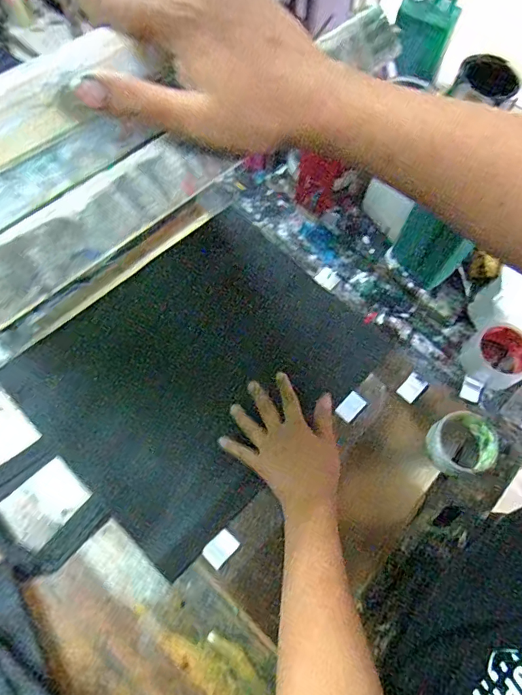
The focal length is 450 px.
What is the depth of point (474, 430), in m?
0.60
